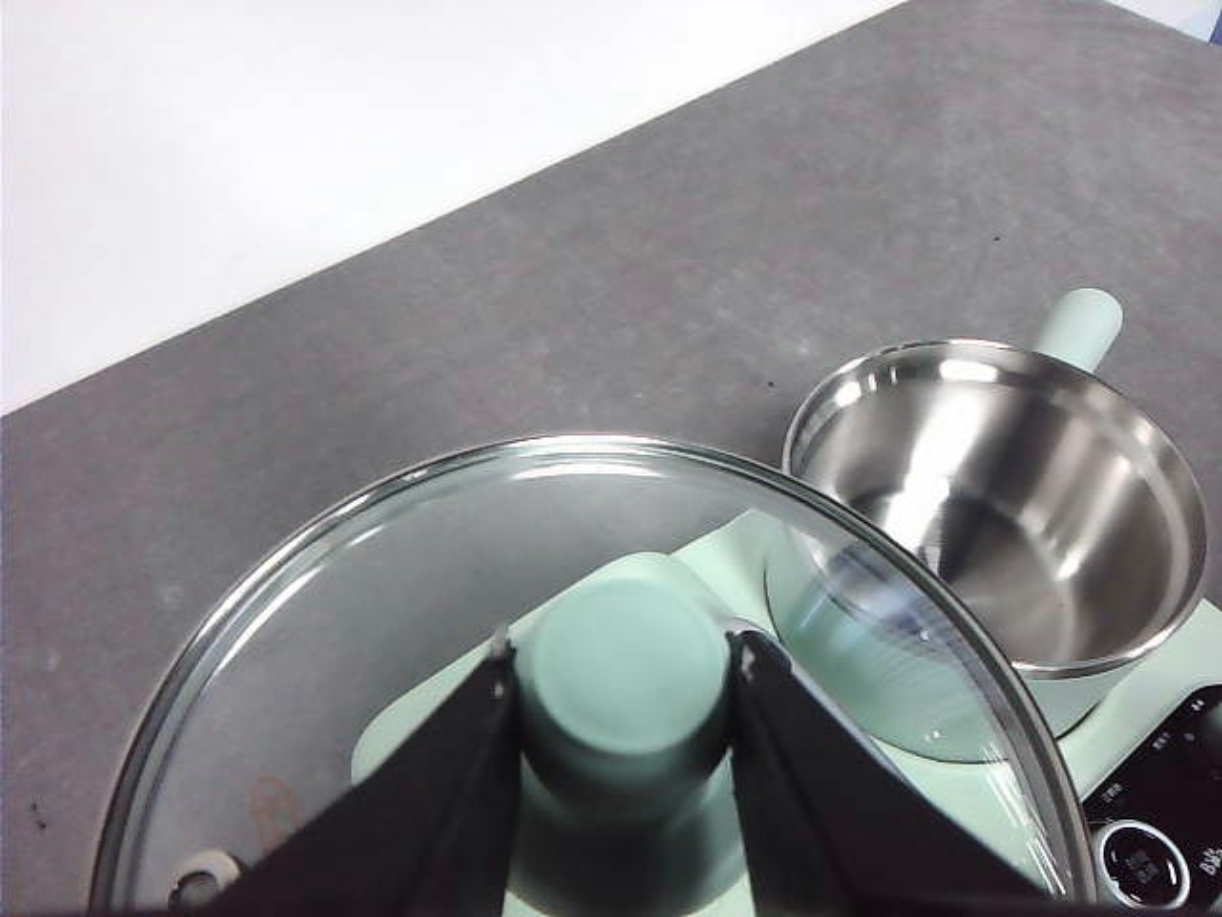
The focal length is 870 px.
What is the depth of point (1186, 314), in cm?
58.3
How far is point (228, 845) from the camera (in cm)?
13.8
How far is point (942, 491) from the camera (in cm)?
40.1
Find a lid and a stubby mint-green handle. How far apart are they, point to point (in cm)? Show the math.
Lid: at (363, 610), depth ≈ 16.5 cm
Stubby mint-green handle: at (1079, 329), depth ≈ 41.9 cm
Gap in the image plane ≈ 28.3 cm
Depth gap = 41.9 − 16.5 = 25.4 cm
Straight-line distance = √(gap in the image plane² + depth gap²) = √(28.3² + 25.4²) = 38.0 cm
